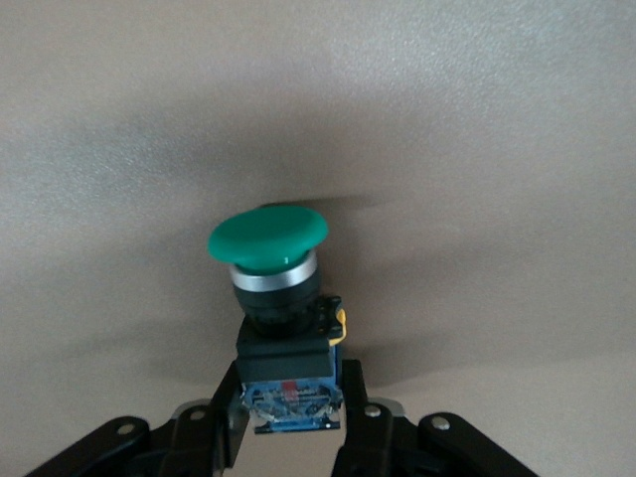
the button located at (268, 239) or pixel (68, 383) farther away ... pixel (68, 383)
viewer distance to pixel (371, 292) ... 15 centimeters
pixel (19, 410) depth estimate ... 19 centimeters
